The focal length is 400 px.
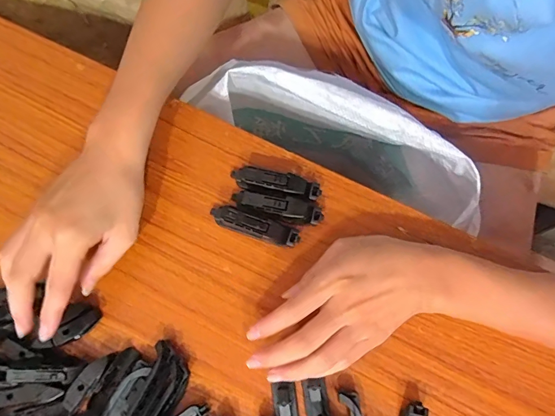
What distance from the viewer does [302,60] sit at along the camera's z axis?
53.4 cm

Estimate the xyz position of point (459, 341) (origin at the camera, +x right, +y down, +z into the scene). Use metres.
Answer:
(0.142, 0.105, 0.307)

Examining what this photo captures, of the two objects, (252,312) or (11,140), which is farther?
(11,140)

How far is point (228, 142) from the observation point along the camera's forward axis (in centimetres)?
34.8

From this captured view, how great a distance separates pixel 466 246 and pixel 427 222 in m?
0.037

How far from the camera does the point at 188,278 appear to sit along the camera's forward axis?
0.325 m

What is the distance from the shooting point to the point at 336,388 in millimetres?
304

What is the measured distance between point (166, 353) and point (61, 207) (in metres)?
0.132

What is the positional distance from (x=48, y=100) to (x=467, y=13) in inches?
14.16

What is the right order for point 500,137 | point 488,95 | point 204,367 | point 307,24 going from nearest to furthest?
point 204,367 < point 488,95 < point 500,137 < point 307,24

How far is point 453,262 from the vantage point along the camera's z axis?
0.946 feet

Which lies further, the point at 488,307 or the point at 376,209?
the point at 376,209

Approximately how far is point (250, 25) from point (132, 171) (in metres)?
0.363

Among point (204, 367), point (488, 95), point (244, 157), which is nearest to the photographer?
point (204, 367)

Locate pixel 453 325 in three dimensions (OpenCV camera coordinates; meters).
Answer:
(0.137, 0.092, 0.307)

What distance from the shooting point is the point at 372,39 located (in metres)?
0.494

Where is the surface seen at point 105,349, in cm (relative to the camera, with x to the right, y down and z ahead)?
(-13.9, 11.4, 31.5)

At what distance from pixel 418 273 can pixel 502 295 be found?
0.060 metres

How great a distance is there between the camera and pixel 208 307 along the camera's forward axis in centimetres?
31.8

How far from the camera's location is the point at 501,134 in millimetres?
503

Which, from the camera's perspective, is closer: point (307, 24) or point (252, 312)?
point (252, 312)

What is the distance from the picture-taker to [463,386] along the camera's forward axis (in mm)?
302
